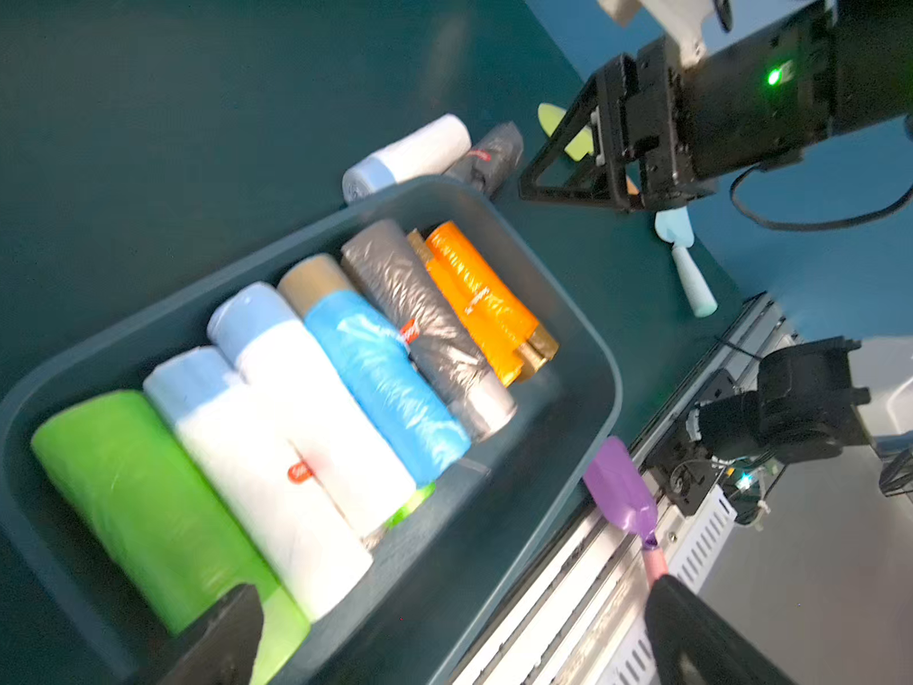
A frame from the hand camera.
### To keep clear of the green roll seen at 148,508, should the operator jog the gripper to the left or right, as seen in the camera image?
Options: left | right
right

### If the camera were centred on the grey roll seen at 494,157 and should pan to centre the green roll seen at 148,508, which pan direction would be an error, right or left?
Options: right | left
right

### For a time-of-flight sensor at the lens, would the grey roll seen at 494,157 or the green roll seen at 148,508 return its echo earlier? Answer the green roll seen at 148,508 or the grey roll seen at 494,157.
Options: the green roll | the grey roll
the green roll

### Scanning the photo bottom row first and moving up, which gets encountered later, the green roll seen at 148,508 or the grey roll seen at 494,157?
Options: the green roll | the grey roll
the grey roll

